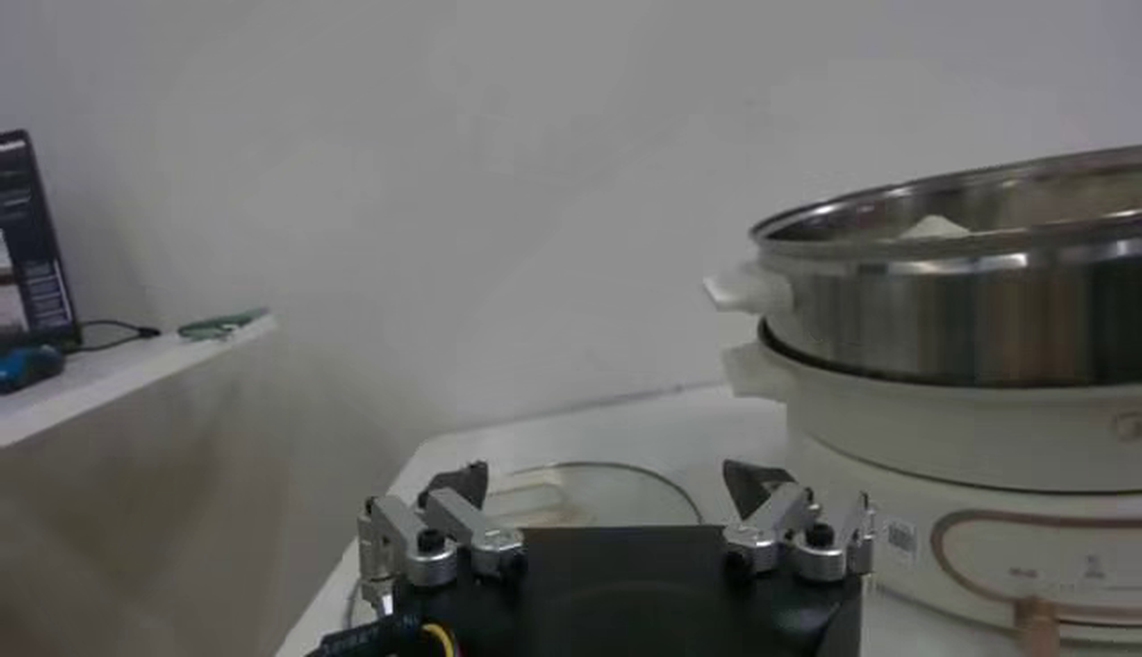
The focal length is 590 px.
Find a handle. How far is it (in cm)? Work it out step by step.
Location: (752, 290)
Endpoints: (705, 289), (791, 289)
Span in pixels = 791 - 705 = 86 px
Physical span ≈ 5.6 cm
Depth = focal length · physical span / span in pixels = 590 · 5.6 / 86 = 38.4 cm
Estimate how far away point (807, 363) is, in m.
0.342
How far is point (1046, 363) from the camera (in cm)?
25.3
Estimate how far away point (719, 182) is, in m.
0.683
